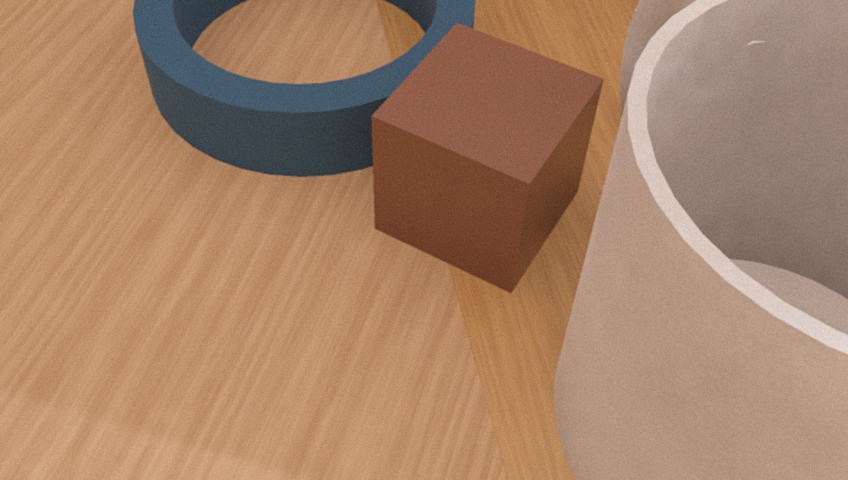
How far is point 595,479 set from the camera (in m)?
0.189

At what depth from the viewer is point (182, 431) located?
20.5cm

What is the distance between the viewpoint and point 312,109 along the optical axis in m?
0.236

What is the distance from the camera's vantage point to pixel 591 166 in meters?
0.259

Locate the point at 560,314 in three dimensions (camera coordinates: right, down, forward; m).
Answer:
(0.034, 0.018, 0.227)

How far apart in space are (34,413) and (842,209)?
7.45 inches

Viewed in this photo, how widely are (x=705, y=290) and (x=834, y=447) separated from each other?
1.18 inches

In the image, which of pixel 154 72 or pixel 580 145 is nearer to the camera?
pixel 580 145

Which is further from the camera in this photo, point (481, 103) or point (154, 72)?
point (154, 72)

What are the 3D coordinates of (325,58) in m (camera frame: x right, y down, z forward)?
(-0.031, -0.056, 0.286)

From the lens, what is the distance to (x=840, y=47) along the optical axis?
0.181 meters

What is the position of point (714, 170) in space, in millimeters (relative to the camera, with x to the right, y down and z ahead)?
(65, -16, 207)

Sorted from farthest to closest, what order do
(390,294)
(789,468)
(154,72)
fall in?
(154,72) > (390,294) > (789,468)

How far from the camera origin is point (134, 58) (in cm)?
28.4

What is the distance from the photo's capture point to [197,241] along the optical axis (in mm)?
239

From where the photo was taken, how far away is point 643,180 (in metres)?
0.137

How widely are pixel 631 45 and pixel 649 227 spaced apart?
92 millimetres

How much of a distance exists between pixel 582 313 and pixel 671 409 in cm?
3.2

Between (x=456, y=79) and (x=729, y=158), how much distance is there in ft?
0.214

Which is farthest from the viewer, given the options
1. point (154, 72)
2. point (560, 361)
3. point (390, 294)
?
point (154, 72)

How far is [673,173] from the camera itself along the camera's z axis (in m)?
0.201

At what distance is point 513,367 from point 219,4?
0.157 metres

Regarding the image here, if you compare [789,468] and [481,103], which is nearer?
[789,468]
